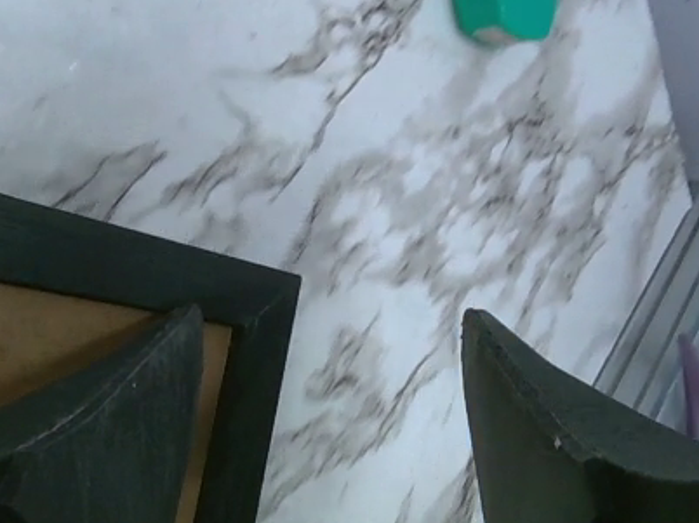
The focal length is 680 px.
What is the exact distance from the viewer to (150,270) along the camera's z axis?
0.147 m

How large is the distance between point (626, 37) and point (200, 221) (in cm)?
26.6

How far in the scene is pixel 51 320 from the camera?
133 millimetres

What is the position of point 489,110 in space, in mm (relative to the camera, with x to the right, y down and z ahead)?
(53, -57, 254)

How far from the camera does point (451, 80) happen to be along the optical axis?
0.237m

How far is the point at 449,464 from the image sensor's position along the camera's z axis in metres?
0.247

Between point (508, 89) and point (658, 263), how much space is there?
176mm

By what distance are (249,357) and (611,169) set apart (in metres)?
0.235

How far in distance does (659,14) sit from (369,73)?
259 mm

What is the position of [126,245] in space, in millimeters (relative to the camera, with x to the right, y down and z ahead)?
(-47, -3, 143)

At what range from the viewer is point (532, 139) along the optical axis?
0.909ft

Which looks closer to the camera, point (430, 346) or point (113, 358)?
point (113, 358)

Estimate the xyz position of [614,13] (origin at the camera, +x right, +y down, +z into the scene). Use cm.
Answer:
(13.0, -12.2, 32.7)

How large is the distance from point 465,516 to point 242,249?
0.144m

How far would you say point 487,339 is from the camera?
4.83 inches

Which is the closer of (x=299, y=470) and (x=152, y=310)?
(x=152, y=310)

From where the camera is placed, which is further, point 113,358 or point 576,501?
point 113,358

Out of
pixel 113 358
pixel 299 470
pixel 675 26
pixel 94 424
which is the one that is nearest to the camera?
pixel 94 424

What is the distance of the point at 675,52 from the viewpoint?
1.286 ft

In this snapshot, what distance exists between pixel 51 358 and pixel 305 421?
0.082 metres

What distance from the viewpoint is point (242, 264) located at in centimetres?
16.4

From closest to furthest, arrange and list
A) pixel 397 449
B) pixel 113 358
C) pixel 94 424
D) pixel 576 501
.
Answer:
pixel 576 501
pixel 94 424
pixel 113 358
pixel 397 449

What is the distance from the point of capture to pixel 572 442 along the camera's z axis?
7.8 centimetres
